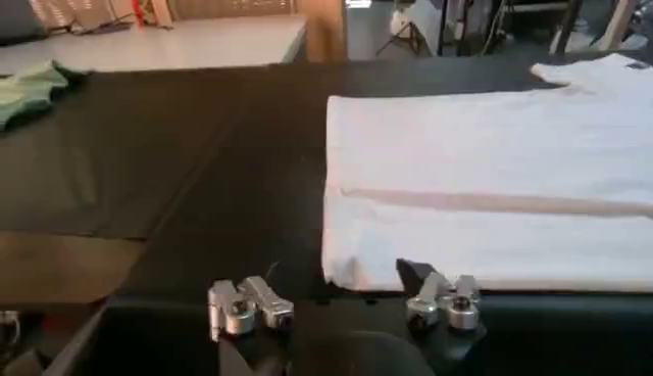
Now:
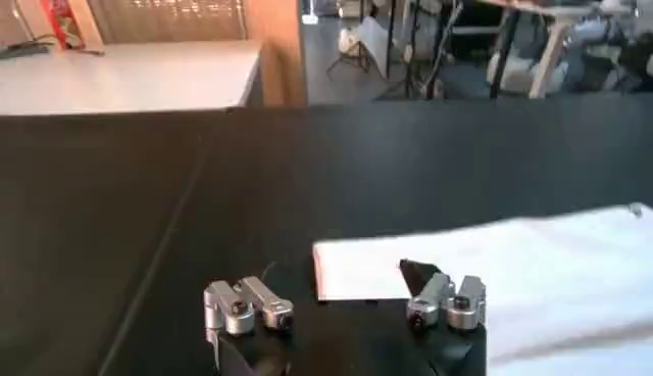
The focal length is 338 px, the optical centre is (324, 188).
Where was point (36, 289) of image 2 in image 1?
[125, 172]
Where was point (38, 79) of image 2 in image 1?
[121, 47]
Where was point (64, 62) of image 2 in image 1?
[141, 35]
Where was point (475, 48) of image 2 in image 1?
[540, 28]
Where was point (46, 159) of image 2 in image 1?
[129, 99]
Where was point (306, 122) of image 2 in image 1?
[337, 73]
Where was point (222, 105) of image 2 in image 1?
[266, 62]
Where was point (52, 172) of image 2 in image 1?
[134, 107]
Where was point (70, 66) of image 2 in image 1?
[146, 38]
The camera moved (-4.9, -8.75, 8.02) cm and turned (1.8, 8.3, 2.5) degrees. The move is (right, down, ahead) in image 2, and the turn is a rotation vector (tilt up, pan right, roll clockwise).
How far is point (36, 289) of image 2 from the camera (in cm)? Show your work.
Same point in image 1: (125, 172)
Lens distortion: small
Without the rotation = (125, 172) rotated by (-1.8, -8.3, -2.5) degrees = (52, 192)
Disparity in y = 192 − 289 = -97 px
Pixels from centre = 192 − 188 = 4 px
Depth = (focal length × move down − pixels from centre × move ahead) ÷ disparity = (338 × (-8.75) − 4 × 8.02) ÷ (-97) = (-2957.5 − 32.08) ÷ (-97) = -2989.58 ÷ (-97) = 30.8 cm
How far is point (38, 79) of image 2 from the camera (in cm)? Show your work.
Same point in image 1: (121, 47)
Lens distortion: small
Without the rotation = (121, 47) rotated by (-1.8, -8.3, -2.5) degrees = (44, 56)
Disparity in y = 56 − 79 = -23 px
Pixels from centre = 56 − 188 = -132 px
Depth = (focal length × move down − pixels from centre × move ahead) ÷ disparity = (338 × (-8.75) − (-132) × 8.02) ÷ (-23) = (-2957.5 − (-1058.64)) ÷ (-23) = -1898.86 ÷ (-23) = 82.6 cm
